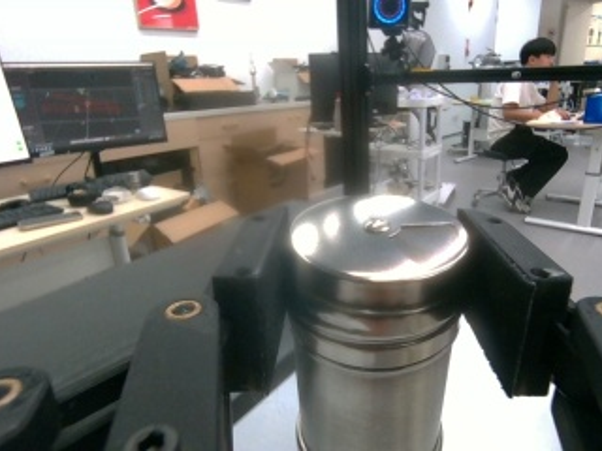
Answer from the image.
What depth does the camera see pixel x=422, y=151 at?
263.6 cm.
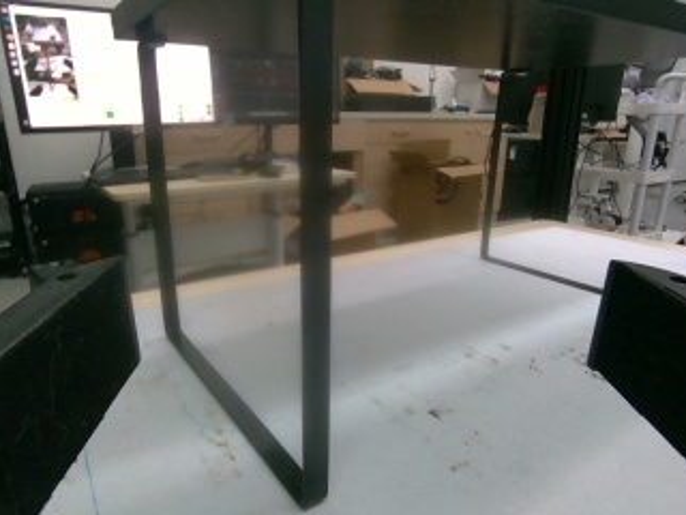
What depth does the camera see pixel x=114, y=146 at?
155.1 cm.
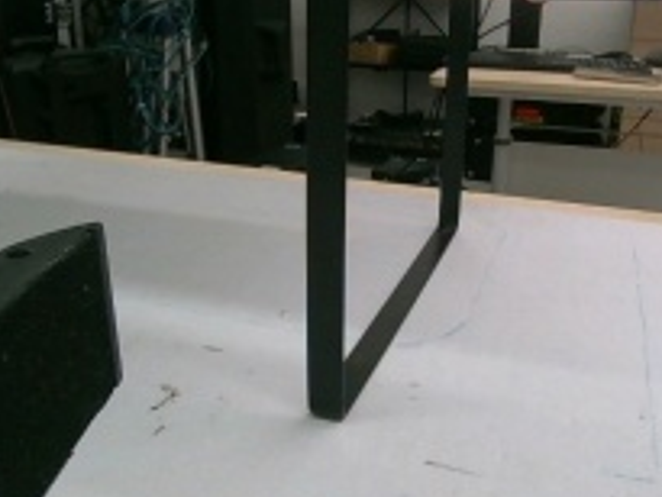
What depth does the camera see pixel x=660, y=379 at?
25.8 cm.
